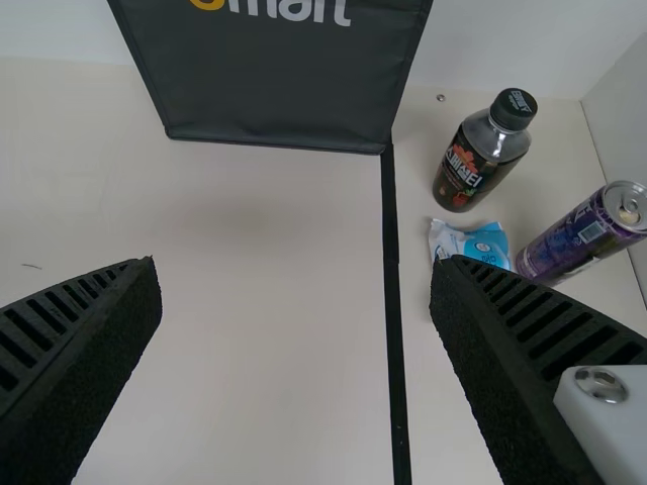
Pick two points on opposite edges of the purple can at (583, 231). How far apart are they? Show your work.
Real size ≈ 5.5 cm
Edge pixels: (572, 210), (598, 260)
Size in the image = √((598 − 572)² + (260 − 210)²) = 56 px
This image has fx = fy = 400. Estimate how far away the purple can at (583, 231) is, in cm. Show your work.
Distance = focal length × real size / size in the image = 400 × 5.5 / 56 = 39.3 cm
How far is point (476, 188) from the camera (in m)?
0.450
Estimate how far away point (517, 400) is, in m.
0.067
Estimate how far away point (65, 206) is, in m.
0.468
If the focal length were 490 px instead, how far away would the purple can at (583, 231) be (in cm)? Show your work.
Distance = focal length × real size / size in the image = 490 × 5.5 / 56 = 48.1 cm
